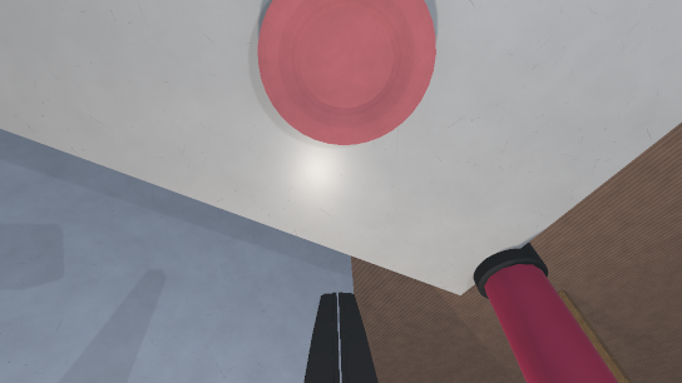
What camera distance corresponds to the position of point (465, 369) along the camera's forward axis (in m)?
2.11

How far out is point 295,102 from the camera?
273mm

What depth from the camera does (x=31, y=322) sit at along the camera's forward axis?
0.43m

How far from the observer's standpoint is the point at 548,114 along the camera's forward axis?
0.989 ft

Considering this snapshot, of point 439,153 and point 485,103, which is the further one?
point 439,153

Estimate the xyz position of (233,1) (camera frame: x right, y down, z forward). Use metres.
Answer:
(-0.081, -0.143, 0.237)

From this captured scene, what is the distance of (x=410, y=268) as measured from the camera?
0.43 metres

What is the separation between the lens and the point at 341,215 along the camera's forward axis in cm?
36.7

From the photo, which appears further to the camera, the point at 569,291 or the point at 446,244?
the point at 569,291

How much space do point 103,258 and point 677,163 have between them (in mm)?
1776

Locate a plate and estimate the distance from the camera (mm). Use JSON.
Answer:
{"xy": [346, 54], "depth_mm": 259}

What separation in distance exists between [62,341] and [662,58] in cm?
76.2

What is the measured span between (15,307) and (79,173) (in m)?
0.30

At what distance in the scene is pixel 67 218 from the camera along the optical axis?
1.848 ft

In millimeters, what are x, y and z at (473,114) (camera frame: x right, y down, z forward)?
(124, -72, 298)

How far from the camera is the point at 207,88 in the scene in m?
0.27

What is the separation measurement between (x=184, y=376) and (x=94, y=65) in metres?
0.45
